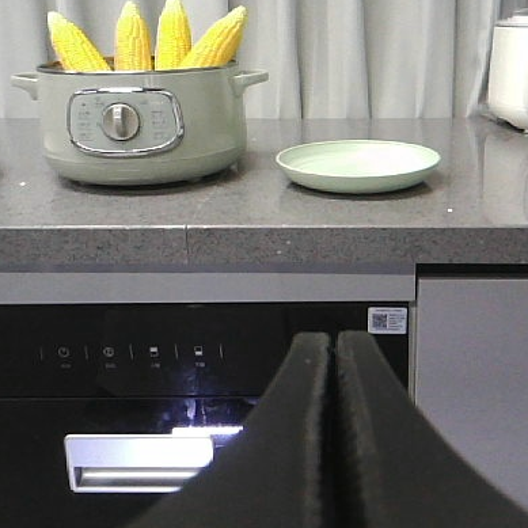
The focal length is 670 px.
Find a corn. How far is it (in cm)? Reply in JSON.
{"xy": [78, 52], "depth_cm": 82.6}
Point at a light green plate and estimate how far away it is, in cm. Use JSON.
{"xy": [394, 159], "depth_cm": 85.7}
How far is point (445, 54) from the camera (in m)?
1.222
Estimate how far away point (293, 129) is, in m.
1.146
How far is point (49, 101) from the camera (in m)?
0.755
